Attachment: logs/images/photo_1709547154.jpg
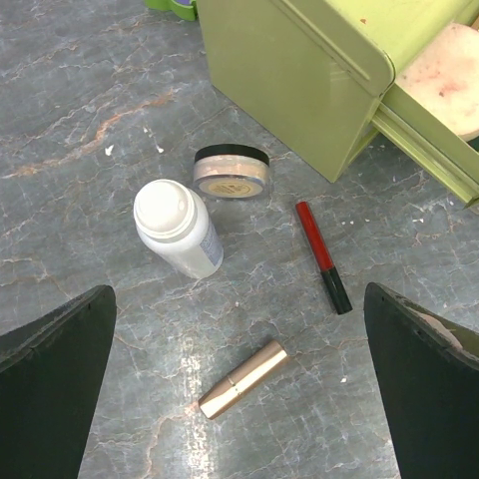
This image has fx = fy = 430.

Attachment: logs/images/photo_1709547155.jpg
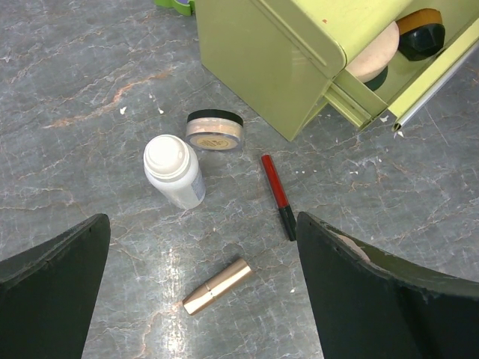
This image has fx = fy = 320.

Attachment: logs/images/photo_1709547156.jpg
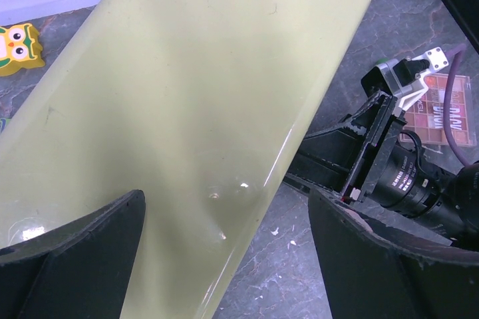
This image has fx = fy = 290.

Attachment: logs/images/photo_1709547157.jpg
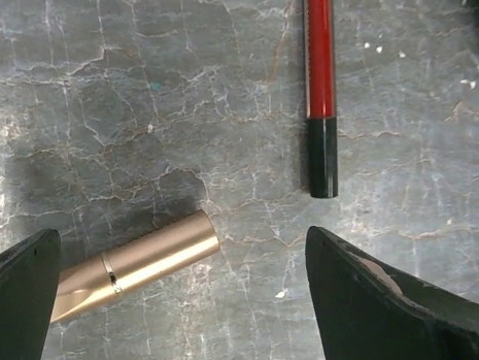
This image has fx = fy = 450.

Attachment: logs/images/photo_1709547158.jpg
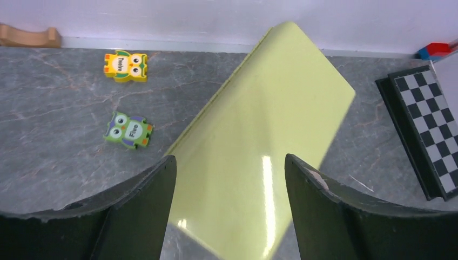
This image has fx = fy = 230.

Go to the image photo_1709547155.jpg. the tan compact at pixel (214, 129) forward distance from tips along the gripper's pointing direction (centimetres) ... 17
